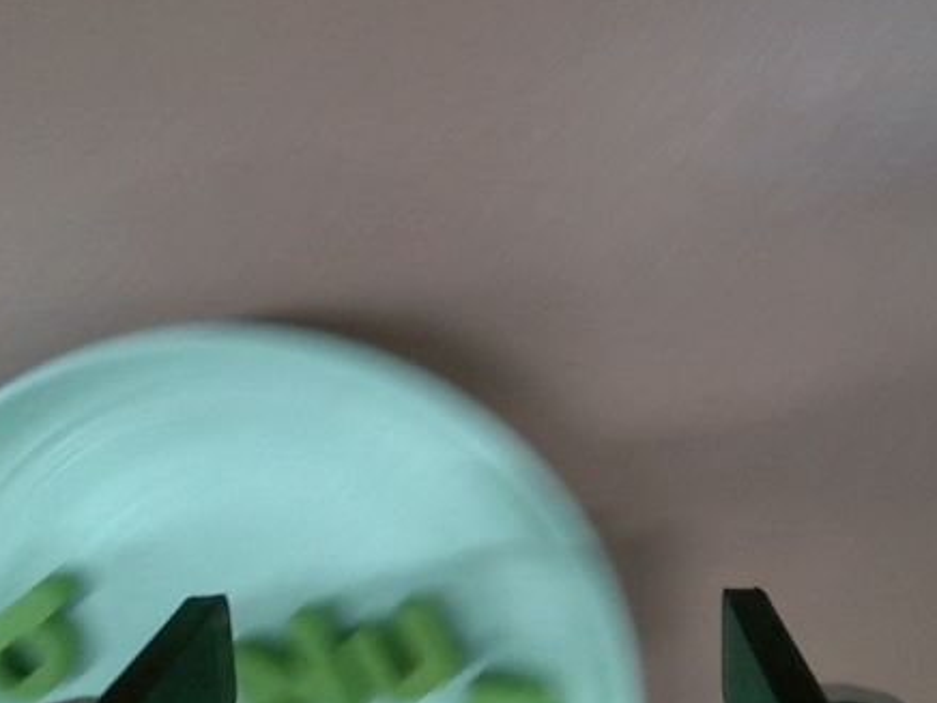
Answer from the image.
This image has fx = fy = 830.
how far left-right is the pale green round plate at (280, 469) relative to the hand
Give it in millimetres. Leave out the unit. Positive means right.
-58
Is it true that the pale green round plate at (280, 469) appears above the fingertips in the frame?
yes
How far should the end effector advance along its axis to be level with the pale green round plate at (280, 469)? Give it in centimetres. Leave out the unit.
6.2
